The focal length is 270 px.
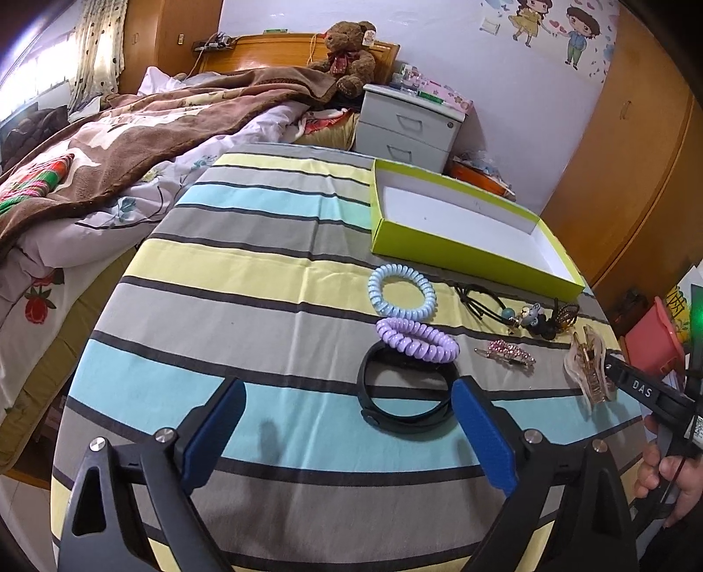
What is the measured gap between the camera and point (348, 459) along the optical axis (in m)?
0.121

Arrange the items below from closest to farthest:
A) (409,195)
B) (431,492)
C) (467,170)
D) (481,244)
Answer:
(431,492) → (481,244) → (409,195) → (467,170)

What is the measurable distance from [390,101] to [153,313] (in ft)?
3.416

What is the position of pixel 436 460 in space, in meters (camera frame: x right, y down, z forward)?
(0.050, 0.088, 0.126)

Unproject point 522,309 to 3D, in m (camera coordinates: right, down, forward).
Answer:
(0.170, 0.006, 0.224)

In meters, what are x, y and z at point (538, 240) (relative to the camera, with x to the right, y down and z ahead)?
(0.291, -0.095, 0.330)

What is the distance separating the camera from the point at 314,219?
0.786ft

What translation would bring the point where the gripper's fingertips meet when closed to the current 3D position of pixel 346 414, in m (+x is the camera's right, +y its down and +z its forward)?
(-0.001, 0.025, 0.006)

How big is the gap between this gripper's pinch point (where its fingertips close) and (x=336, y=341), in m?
0.036

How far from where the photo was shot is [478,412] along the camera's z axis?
0.085 m

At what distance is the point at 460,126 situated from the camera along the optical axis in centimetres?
77.0

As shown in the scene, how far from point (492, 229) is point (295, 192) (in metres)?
0.252

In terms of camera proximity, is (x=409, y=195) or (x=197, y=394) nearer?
(x=197, y=394)

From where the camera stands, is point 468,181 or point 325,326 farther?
point 468,181

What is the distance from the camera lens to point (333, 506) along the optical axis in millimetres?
103

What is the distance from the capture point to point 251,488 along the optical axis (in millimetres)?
101

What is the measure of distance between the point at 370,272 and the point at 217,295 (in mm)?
115

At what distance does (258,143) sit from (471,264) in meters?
0.359

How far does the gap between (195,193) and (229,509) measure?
0.915ft

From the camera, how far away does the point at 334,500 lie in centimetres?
10.5

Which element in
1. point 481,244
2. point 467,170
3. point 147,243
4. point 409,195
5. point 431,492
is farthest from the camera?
point 467,170

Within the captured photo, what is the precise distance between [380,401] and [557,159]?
157.9cm

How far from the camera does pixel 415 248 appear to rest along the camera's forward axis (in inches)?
8.53

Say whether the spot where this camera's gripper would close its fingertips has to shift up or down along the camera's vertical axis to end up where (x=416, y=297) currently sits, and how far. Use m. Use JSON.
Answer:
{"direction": "up", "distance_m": 0.039}

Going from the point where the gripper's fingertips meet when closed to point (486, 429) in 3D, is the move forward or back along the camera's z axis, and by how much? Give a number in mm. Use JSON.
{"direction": "back", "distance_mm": 54}

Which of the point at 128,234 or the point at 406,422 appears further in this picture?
the point at 128,234

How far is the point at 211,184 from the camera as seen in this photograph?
0.828 ft
